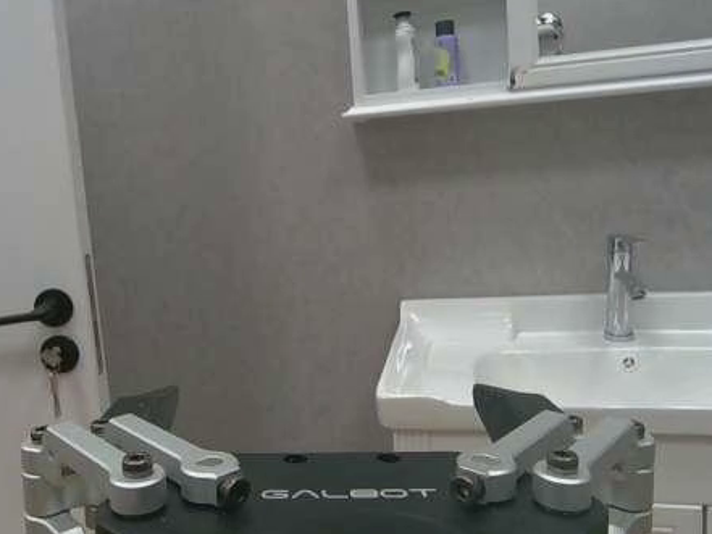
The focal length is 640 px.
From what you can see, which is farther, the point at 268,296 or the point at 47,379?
the point at 268,296

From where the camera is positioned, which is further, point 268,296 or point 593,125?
point 268,296

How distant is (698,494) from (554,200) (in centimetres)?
57.6

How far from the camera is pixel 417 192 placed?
4.177 feet

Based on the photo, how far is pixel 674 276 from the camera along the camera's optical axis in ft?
4.039

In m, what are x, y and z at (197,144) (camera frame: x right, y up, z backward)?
(-0.339, 0.263, -1.333)

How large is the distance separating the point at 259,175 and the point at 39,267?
59.4cm

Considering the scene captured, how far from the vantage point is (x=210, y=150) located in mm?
1330

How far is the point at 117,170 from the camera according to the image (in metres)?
1.375

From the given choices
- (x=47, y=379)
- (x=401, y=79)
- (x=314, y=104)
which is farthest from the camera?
(x=314, y=104)

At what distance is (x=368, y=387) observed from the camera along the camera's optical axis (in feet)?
4.467

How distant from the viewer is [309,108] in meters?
1.280

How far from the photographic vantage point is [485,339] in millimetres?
1221

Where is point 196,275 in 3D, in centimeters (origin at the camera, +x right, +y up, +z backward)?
(-35.4, -1.8, -138.5)

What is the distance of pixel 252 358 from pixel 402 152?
55.1cm

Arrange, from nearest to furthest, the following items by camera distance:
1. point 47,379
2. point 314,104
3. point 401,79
point 47,379
point 401,79
point 314,104

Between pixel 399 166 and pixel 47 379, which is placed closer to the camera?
pixel 47 379

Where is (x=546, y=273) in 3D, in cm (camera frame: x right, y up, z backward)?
(36.3, -1.2, -126.3)

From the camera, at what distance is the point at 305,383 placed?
1.384 meters

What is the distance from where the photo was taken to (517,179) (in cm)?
124.0

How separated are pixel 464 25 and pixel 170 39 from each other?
60.3 centimetres

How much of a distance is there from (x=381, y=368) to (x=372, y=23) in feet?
2.284

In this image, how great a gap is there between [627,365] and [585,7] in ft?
2.021
